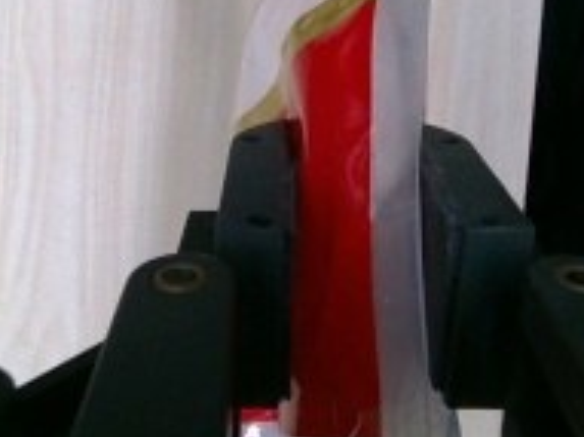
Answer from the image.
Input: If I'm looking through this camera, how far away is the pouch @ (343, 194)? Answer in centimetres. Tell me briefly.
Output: The pouch @ (343, 194) sits 9.8 cm from the camera.
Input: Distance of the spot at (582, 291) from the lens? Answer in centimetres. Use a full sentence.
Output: Measured from the camera, the spot at (582, 291) is 7.6 cm away.
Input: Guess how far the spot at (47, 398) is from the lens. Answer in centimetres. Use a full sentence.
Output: The range from the camera to the spot at (47, 398) is 7.2 cm.
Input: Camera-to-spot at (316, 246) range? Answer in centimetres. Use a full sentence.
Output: Seen from the camera, the spot at (316, 246) lies at a depth of 10.0 cm.
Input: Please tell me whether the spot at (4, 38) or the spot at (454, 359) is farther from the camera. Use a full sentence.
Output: Between the spot at (4, 38) and the spot at (454, 359), the greater distance from the camera belongs to the spot at (4, 38).
